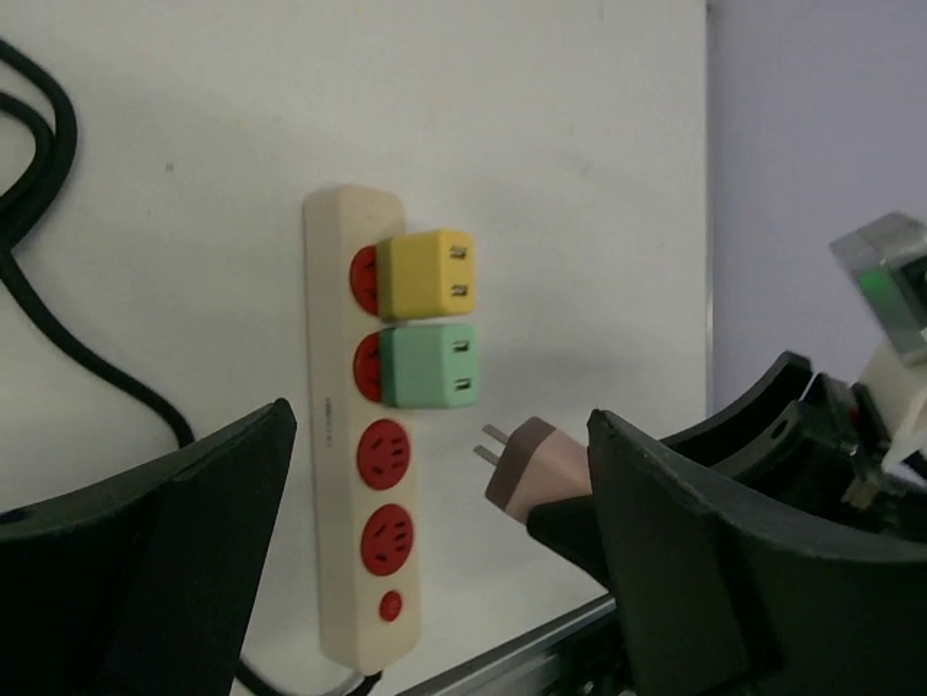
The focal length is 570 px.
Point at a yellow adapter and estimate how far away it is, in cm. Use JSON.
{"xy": [423, 274], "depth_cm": 26.6}
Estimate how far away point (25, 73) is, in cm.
21.1
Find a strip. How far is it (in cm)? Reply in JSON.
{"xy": [335, 437], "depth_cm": 28.3}
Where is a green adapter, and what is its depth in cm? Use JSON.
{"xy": [430, 367], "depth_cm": 26.7}
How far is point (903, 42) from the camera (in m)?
0.61
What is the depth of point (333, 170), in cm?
30.8
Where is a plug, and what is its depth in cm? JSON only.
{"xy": [535, 461], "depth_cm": 23.6}
